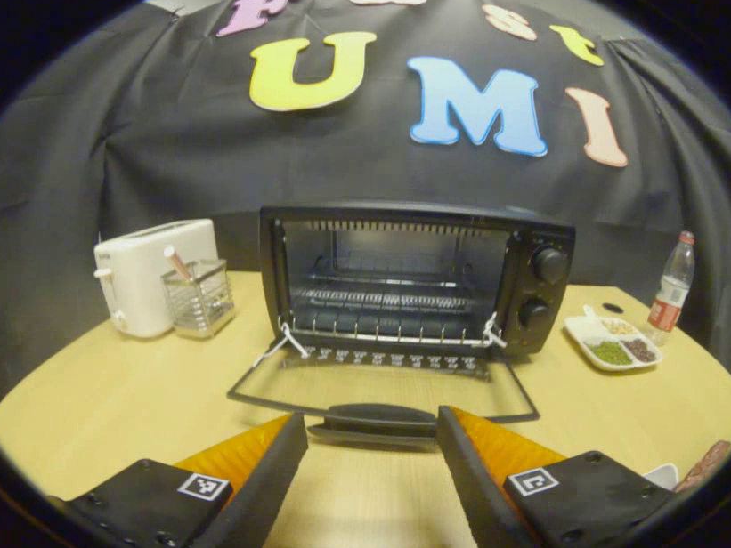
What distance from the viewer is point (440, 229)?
0.908ft

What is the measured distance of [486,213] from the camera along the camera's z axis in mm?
264

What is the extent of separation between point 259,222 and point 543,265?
0.315 metres

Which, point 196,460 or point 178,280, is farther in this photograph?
point 178,280

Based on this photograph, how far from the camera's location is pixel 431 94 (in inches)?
21.72

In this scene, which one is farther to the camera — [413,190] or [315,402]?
[413,190]

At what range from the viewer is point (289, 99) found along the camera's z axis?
21.98 inches

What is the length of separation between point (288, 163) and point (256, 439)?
2.146 ft

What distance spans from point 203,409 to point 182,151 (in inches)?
28.47

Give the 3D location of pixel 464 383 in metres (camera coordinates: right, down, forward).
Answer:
(0.113, 0.141, 0.287)

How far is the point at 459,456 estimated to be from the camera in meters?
0.090

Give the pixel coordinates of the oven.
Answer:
(417, 272)

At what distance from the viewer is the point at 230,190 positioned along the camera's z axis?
629mm

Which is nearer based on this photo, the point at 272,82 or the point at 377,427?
the point at 377,427

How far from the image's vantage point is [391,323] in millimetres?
386

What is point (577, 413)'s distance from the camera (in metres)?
0.209

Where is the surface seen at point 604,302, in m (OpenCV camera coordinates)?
(0.552, 0.063, 0.481)

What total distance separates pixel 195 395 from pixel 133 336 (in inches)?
9.22
